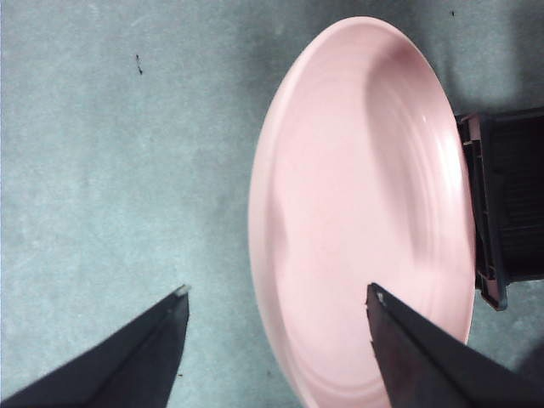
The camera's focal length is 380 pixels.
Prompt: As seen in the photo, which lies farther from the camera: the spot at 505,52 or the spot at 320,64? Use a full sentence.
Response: Measured from the camera, the farther of the spot at 505,52 and the spot at 320,64 is the spot at 505,52.

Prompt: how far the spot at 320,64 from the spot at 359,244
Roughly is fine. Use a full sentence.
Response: Going straight from the spot at 320,64 to the spot at 359,244 covers 10 cm.

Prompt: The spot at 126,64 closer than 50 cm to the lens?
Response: Yep.

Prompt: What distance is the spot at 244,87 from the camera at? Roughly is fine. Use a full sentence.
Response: In camera coordinates, the spot at 244,87 has a depth of 29 cm.

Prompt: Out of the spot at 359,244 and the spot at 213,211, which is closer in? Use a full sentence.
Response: The spot at 359,244 and the spot at 213,211 differ in depth, and the closer of them is the spot at 359,244.

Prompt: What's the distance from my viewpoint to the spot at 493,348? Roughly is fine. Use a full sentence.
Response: Looking through the camera, the spot at 493,348 is about 28 cm away.

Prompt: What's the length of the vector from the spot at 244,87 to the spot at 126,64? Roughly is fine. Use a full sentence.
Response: Taking depth into account, the spot at 244,87 and the spot at 126,64 are 10 cm apart.

